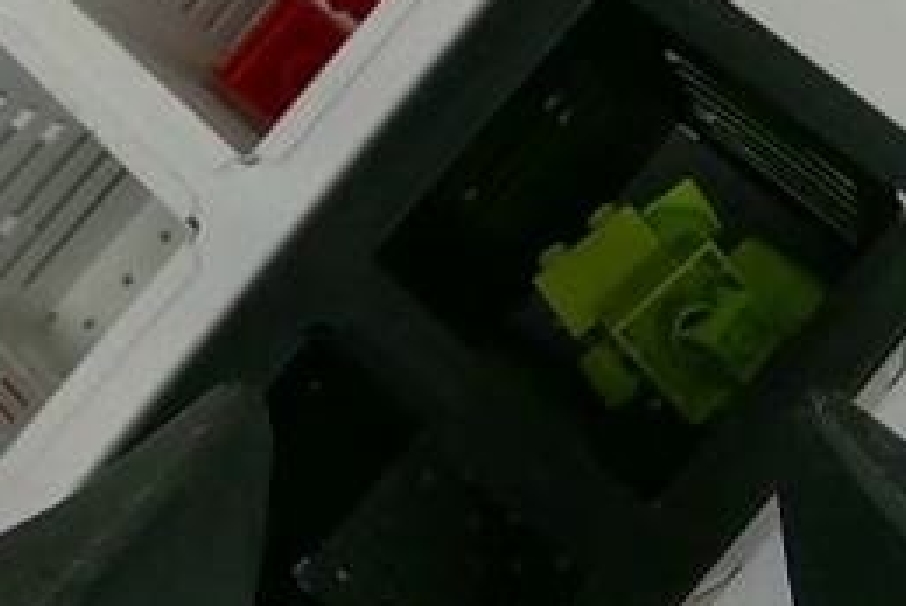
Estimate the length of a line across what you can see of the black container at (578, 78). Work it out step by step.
Actual span ≈ 10.8 cm
Opposite edges: (281, 253), (693, 601)
Apparent span = √((693 − 281)² + (601 − 253)²) = 539 px
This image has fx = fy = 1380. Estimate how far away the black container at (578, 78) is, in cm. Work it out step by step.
Depth = focal length × actual span / apparent span = 1380 × 10.8 / 539 = 27.7 cm
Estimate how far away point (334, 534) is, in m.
0.38
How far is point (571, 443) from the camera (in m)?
0.27
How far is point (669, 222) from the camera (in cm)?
36.3
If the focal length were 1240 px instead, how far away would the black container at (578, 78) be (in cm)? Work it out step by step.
Depth = focal length × actual span / apparent span = 1240 × 10.8 / 539 = 24.8 cm
